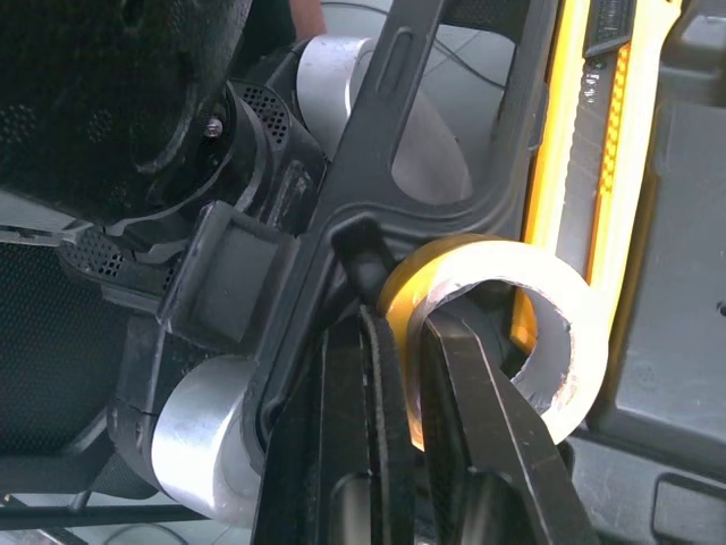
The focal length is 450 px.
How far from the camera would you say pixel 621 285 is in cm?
11.5

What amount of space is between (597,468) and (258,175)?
183mm

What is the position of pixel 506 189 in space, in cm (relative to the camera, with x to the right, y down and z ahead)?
(3.5, -2.1, 10.9)

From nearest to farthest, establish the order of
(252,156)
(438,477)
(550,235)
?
(438,477), (550,235), (252,156)

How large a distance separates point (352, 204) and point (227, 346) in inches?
1.83

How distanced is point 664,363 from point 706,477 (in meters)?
0.027

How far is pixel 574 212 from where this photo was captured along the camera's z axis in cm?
12.4

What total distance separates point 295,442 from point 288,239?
6.7 cm

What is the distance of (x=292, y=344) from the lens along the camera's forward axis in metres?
0.106

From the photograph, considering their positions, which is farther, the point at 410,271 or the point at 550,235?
the point at 550,235

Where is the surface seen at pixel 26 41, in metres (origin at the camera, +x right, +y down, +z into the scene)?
(-0.052, -0.036, 0.069)

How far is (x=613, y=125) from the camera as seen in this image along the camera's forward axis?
13.0 centimetres

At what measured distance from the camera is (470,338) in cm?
8.2

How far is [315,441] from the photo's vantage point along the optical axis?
0.203 ft

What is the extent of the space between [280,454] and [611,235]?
0.101 m

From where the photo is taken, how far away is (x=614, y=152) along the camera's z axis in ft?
0.415

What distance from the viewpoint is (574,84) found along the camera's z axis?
135 millimetres

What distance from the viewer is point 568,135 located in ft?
0.431

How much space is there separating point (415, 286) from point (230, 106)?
0.145m

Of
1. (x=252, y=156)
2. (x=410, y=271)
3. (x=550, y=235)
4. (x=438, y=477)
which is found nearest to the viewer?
(x=438, y=477)

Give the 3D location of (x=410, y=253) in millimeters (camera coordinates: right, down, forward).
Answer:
(11, -5, 106)

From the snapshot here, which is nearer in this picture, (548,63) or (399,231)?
(399,231)

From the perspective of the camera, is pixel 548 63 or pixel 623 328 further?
pixel 548 63
